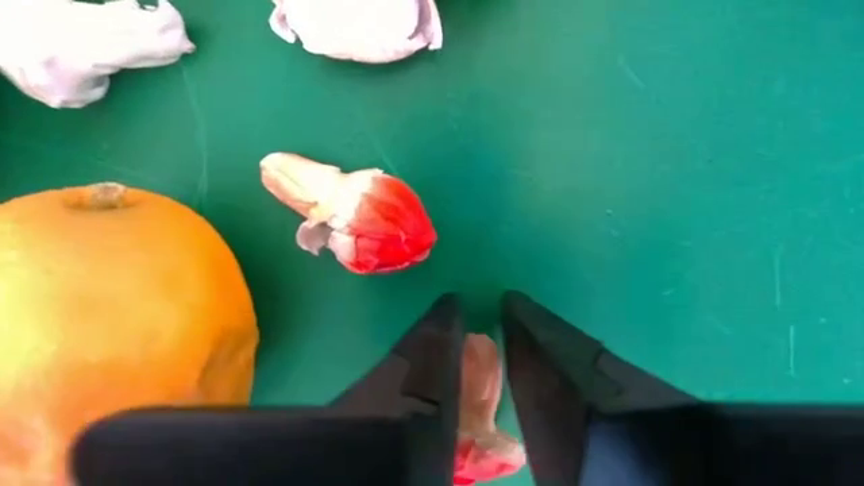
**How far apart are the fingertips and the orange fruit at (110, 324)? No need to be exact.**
7cm.

